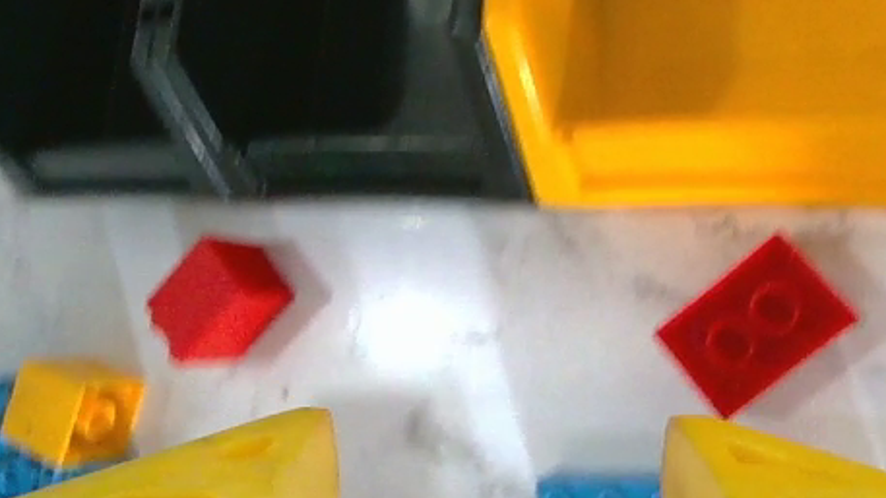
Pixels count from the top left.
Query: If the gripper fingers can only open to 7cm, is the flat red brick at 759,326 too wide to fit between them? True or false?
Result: False
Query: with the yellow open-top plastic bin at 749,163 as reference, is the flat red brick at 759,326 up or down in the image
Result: down
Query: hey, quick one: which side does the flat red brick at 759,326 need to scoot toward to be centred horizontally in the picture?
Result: left
